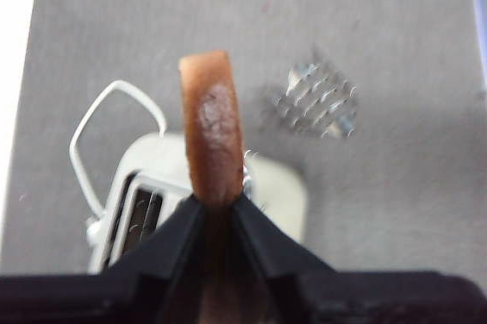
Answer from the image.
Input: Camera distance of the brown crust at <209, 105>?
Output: 11 cm
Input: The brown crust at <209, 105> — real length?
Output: 5 cm
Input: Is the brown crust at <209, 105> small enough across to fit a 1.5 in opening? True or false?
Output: true
